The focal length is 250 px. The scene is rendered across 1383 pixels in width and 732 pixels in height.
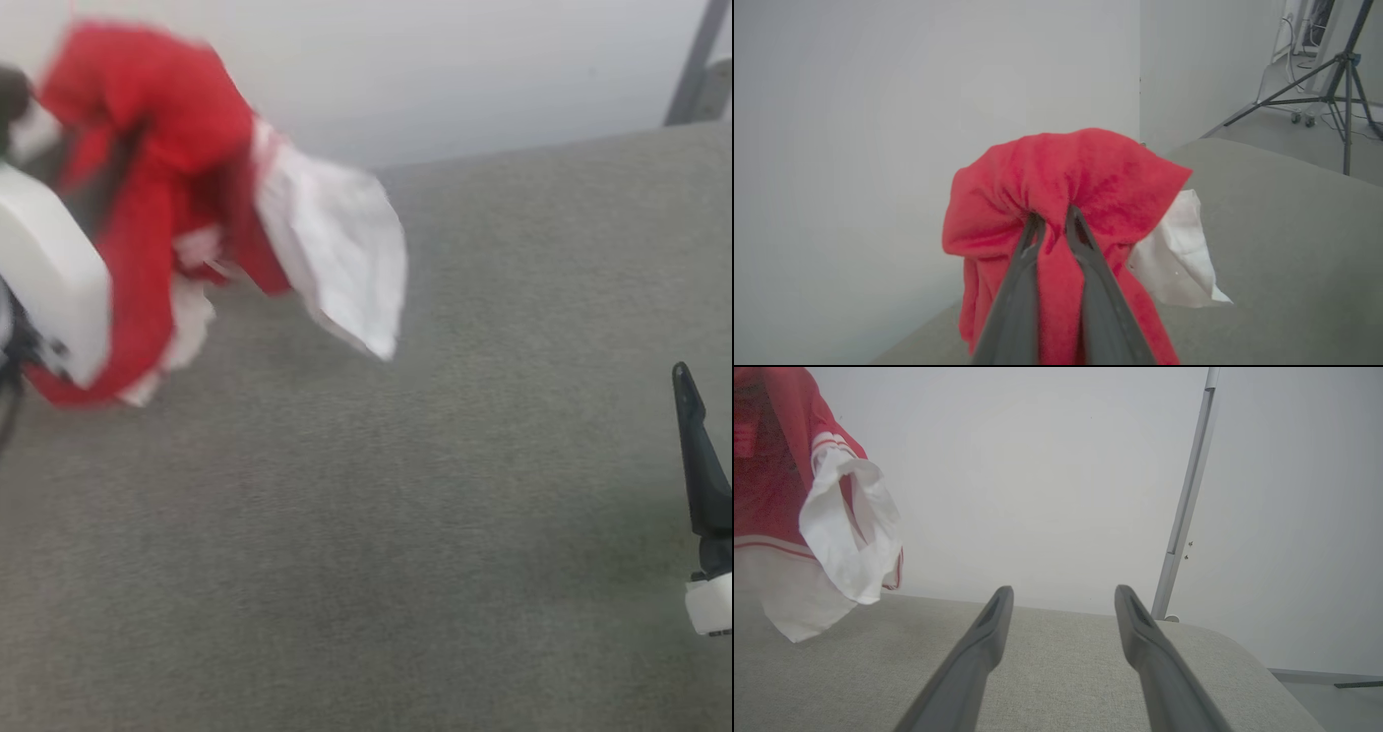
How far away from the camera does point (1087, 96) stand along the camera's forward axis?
552 mm

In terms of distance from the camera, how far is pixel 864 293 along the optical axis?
0.464 meters

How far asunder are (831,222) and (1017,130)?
34.0 cm

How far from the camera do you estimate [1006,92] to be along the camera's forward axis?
454 mm

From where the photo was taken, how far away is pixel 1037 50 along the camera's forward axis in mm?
449

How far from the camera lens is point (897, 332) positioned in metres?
0.506

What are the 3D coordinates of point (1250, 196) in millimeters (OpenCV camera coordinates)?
(362, 39, 467)

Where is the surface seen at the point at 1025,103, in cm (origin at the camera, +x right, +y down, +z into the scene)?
(-6.0, -13.7, 48.5)

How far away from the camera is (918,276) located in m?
0.512

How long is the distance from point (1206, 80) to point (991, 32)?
2.556ft

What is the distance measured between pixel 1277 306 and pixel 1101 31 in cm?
52.9

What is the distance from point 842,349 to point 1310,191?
93.9 centimetres

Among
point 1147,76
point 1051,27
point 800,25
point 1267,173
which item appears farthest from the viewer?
point 1147,76

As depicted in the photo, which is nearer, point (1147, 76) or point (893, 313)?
point (893, 313)

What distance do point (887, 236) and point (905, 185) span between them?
0.344 feet

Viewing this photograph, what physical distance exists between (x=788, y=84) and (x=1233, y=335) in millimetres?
625

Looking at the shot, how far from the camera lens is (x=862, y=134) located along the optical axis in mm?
362

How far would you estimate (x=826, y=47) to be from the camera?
30.2 cm

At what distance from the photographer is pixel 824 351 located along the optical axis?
1.516 ft

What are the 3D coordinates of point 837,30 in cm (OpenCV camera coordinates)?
(-27.1, -18.0, 30.1)

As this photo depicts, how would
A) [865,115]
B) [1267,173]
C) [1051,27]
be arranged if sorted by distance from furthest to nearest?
[1267,173] → [1051,27] → [865,115]

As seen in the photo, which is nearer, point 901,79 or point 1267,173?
point 901,79

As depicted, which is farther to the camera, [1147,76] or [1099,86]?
[1147,76]
